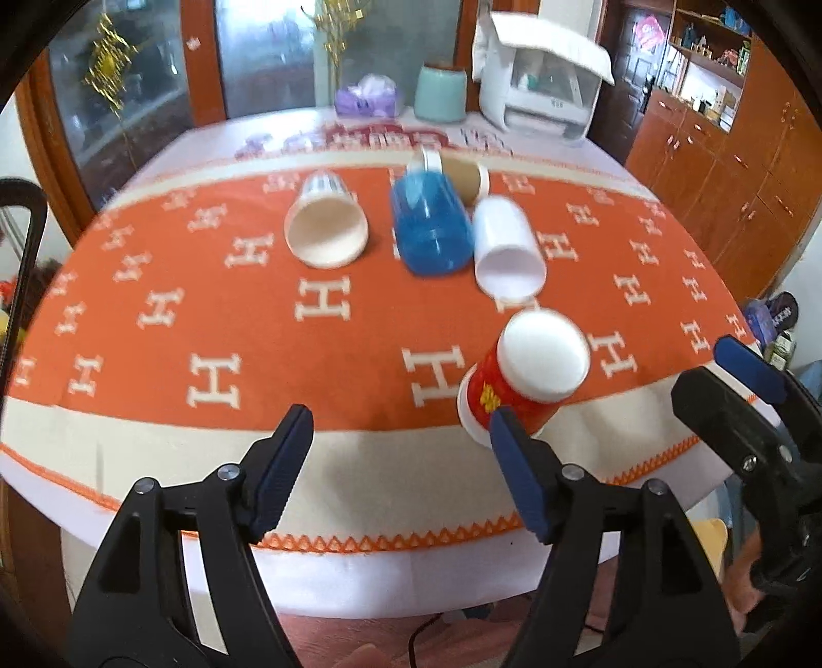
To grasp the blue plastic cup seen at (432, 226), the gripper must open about 6.8 centimetres.
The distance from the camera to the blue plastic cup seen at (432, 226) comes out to 25.7 centimetres.
